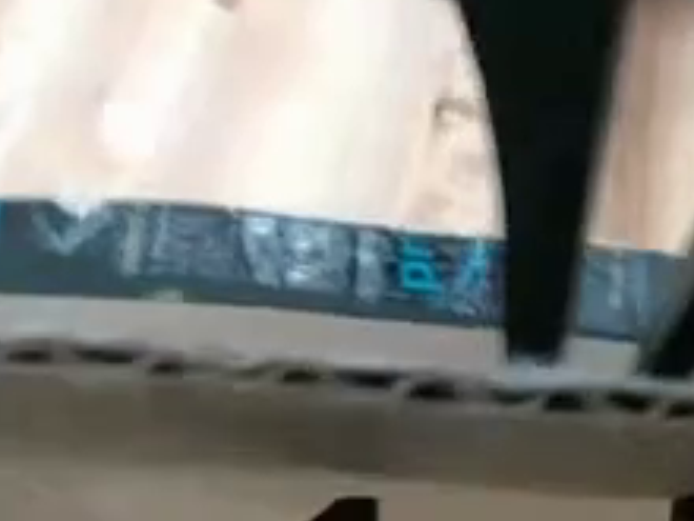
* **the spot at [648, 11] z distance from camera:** 40 centimeters
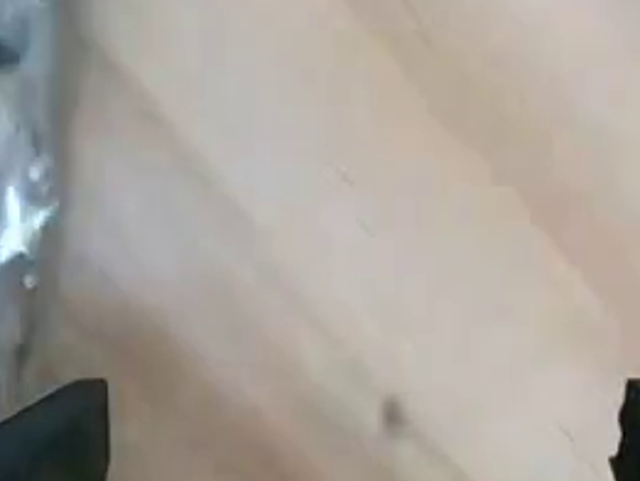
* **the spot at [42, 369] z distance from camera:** 14 centimeters
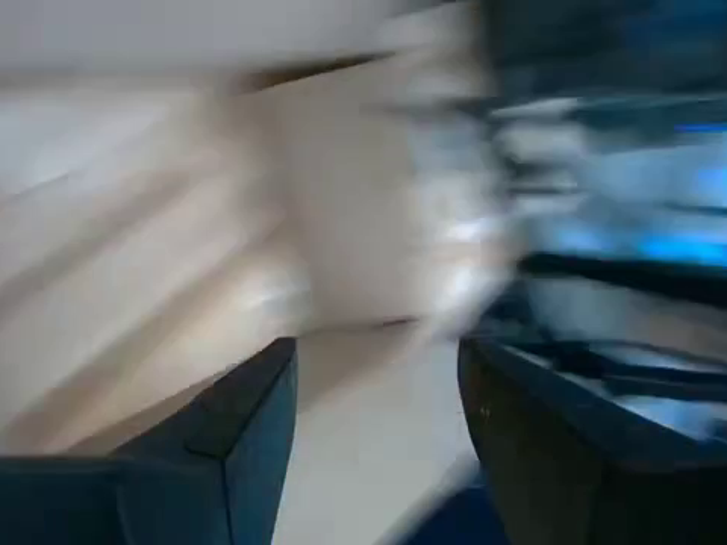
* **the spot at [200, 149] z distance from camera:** 41 centimeters
